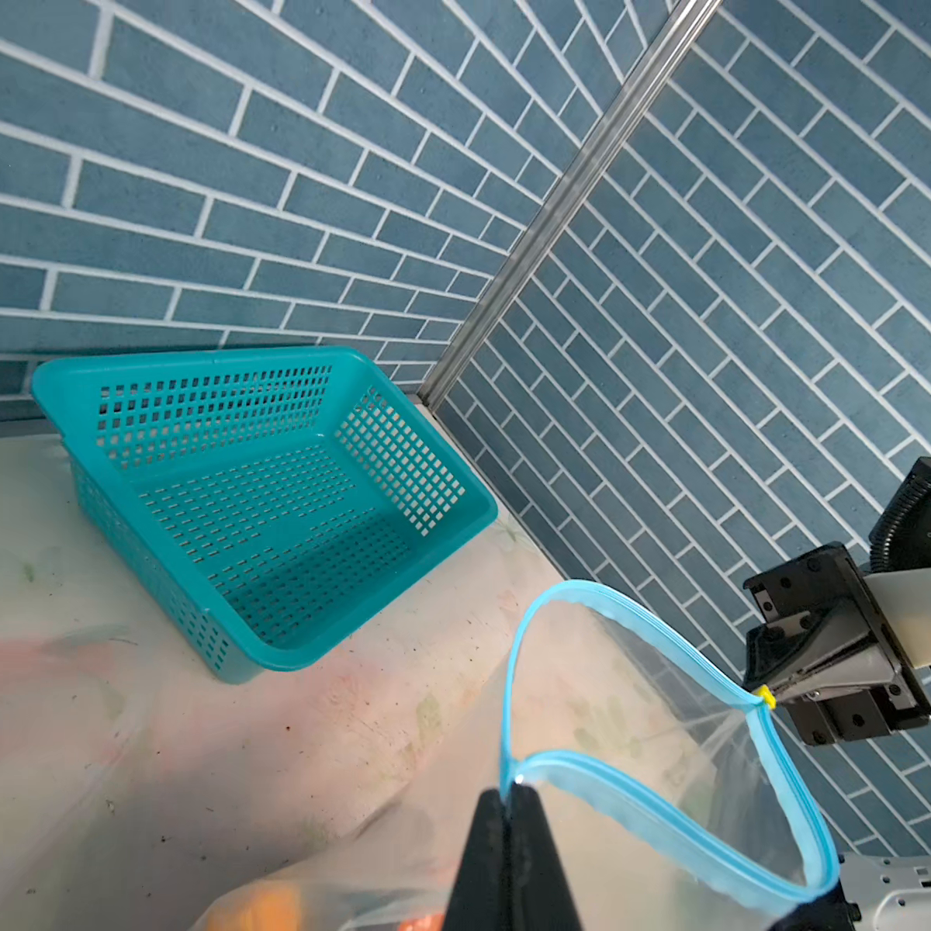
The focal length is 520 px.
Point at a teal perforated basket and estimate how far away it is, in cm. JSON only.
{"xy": [273, 486], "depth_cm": 55.2}
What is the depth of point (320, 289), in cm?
57.4
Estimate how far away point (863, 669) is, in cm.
27.3
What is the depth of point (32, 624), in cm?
34.8
